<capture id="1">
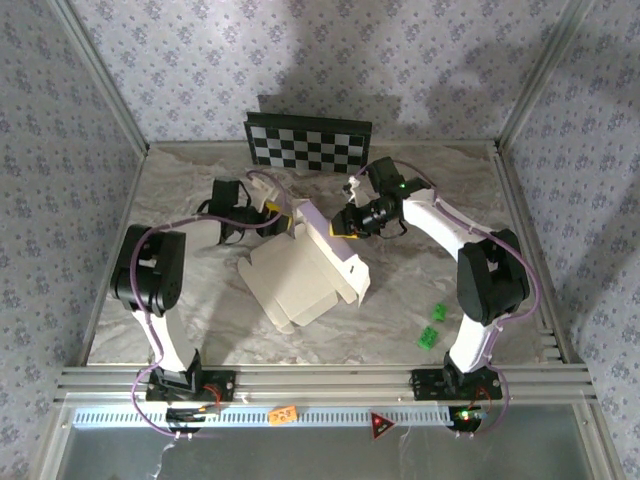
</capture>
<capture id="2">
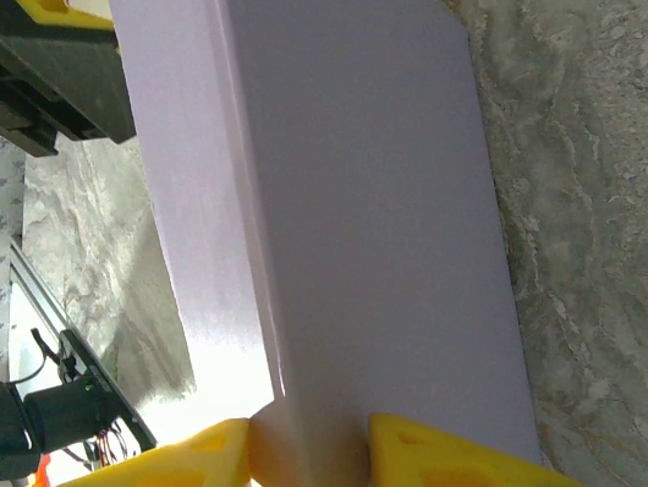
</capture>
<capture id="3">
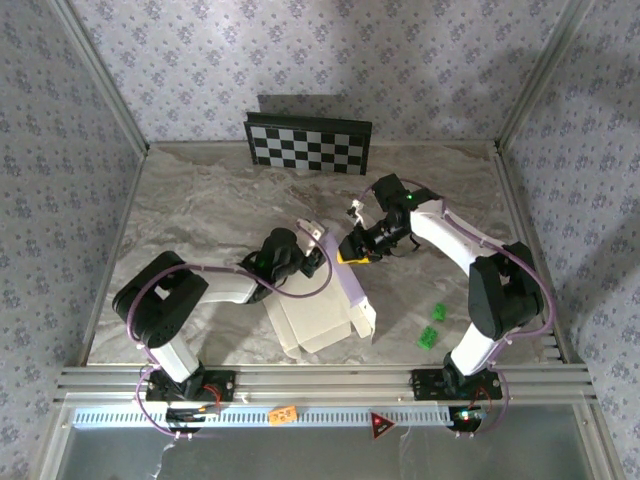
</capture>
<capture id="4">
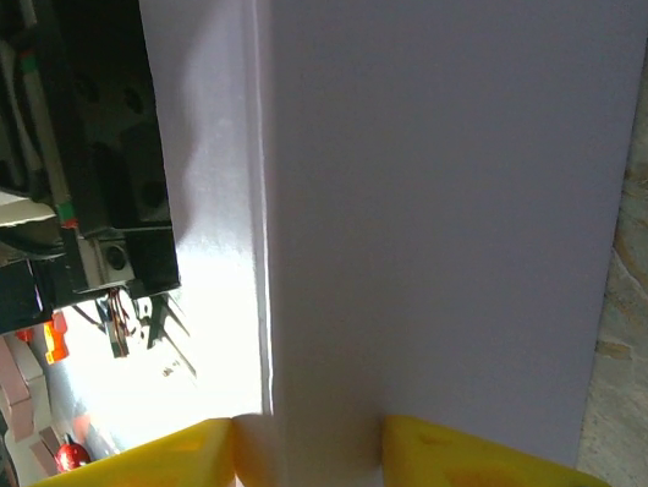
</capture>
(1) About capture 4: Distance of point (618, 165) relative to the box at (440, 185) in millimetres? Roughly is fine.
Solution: I'd say 89 millimetres.
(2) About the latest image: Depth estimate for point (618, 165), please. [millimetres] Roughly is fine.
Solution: Looks like 154 millimetres.
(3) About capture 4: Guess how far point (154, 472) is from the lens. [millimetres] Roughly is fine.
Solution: That's 69 millimetres.
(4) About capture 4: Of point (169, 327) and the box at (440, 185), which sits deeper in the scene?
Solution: It would be point (169, 327).
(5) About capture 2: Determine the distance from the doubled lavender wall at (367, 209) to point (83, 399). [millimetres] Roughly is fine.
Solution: My estimate is 464 millimetres.
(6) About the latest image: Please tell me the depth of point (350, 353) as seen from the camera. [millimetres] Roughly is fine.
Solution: 91 millimetres from the camera.
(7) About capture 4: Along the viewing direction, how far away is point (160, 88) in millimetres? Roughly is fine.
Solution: About 98 millimetres.
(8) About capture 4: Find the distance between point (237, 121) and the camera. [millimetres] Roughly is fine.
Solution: It's 77 millimetres away.
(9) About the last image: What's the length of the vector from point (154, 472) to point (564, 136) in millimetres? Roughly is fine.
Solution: Around 127 millimetres.
